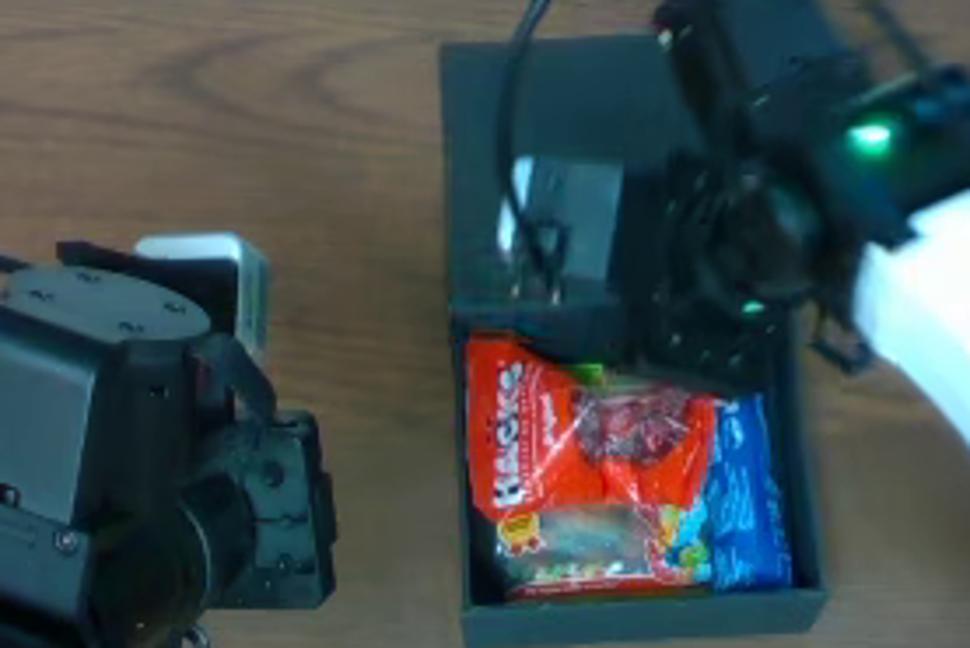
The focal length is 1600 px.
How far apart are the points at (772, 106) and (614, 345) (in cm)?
15.0
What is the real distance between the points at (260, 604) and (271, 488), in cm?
4.4
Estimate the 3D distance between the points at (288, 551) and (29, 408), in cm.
14.9
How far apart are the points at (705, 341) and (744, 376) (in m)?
0.024
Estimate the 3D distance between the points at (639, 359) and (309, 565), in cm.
19.5
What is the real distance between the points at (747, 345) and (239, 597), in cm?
26.3
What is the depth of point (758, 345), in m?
0.708
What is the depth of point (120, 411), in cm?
43.8
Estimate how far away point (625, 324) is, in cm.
70.6
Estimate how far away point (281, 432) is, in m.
0.544
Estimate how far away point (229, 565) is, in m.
0.541
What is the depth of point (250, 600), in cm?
56.6
